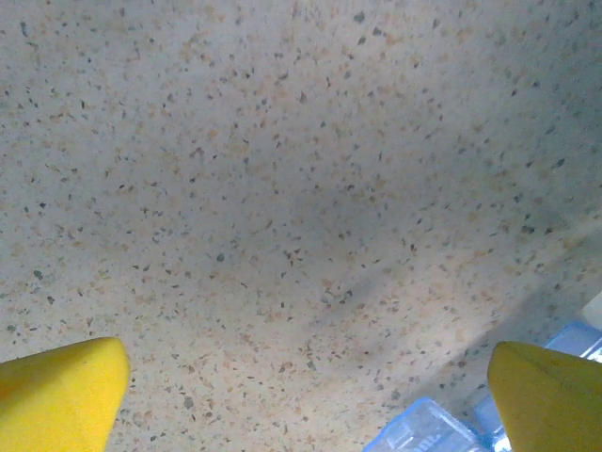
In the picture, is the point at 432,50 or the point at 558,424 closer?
the point at 558,424

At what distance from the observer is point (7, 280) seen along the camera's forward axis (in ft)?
0.513

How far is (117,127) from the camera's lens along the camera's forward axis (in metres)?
0.151

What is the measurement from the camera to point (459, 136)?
0.142 m

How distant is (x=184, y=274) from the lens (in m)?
0.151

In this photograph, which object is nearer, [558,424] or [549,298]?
[558,424]

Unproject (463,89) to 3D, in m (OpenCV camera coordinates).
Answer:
(0.063, -0.052, 0.141)

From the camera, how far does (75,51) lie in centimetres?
15.1

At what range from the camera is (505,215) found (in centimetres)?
14.1

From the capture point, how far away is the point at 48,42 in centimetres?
15.2

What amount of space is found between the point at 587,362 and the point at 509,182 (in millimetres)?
80

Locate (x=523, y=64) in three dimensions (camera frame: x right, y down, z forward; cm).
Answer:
(8.5, -6.2, 13.9)

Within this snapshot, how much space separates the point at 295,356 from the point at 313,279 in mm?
33

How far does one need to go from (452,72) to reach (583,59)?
0.048 meters

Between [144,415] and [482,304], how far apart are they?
147 mm

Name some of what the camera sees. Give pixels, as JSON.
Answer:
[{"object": "box", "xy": [423, 434]}]

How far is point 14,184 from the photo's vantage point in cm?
15.5
